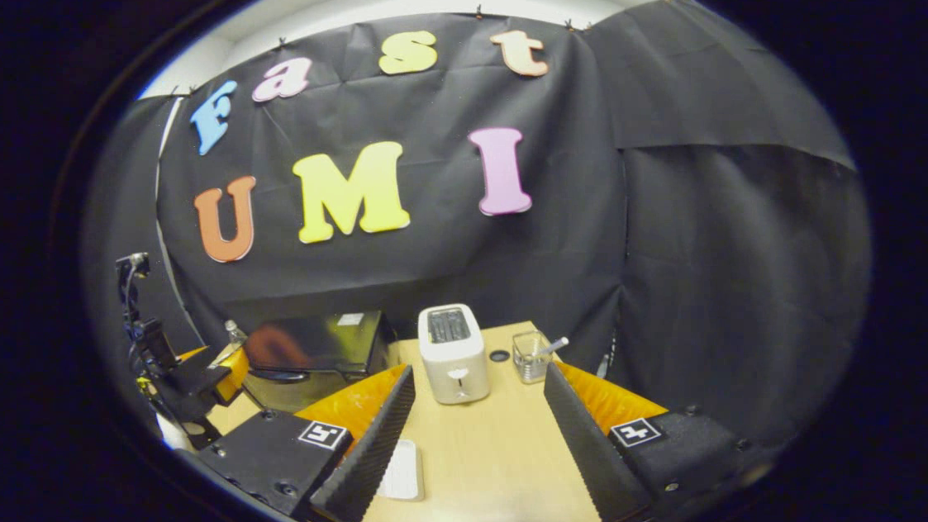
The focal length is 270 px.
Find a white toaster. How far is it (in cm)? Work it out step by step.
Pixel: (449, 332)
Opposite edges: (422, 358), (485, 349)
Size in pixels = √((485 − 422)² + (358 − 349)²) = 64 px
Actual size ≈ 11.5 cm
Distance = focal length × actual size ÷ size in pixels = 270 × 11.5 ÷ 64 = 48.5 cm
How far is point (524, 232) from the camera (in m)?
0.832
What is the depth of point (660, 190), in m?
0.648
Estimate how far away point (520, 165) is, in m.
0.769
